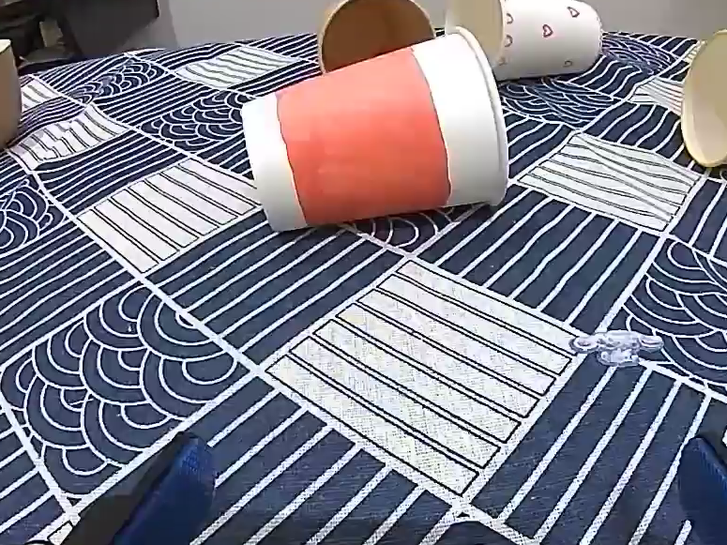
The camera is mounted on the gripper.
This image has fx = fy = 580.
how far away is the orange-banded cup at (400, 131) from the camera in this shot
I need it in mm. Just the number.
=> 197
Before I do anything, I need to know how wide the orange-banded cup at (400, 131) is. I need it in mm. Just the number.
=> 59
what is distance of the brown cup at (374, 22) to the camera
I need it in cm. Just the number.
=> 32.7
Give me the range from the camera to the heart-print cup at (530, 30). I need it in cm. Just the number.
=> 33.2
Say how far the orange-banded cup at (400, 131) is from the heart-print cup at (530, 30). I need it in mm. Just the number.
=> 182
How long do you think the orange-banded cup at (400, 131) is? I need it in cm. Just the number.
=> 9.1
